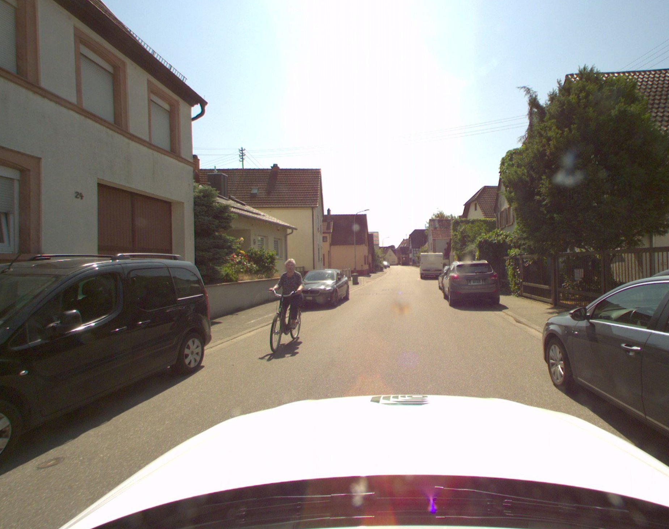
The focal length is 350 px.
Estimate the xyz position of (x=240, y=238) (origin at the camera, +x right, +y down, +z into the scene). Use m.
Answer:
(-4.95, -1.39, 20.52)

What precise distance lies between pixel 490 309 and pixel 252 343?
25.1 feet

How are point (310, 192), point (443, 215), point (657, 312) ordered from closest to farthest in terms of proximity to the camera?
point (657, 312) → point (310, 192) → point (443, 215)

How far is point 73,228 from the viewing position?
745cm

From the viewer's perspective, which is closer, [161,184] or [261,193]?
[161,184]

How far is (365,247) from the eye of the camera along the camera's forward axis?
52385mm

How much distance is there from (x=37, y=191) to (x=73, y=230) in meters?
0.84

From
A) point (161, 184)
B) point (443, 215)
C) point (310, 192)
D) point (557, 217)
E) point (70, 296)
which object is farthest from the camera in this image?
point (443, 215)

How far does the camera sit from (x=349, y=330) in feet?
28.2

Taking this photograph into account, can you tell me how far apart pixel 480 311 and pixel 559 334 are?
23.1ft

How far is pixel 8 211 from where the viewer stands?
6.67m

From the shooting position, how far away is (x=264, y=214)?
25158 millimetres

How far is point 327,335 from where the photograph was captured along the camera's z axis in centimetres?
815

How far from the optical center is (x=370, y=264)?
5984cm

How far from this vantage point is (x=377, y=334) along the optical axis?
7766 mm

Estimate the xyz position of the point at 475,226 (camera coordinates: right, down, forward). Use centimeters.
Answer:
(1099, -293, 2570)

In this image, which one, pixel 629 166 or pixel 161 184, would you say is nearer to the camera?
pixel 629 166

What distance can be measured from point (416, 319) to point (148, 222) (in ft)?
24.3

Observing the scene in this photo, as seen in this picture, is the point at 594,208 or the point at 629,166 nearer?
the point at 629,166

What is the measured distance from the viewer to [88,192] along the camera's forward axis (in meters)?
7.73

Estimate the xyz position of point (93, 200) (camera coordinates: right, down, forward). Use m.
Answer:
(-4.62, -1.23, 7.82)

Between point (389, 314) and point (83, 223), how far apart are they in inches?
298

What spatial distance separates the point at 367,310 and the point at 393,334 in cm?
466
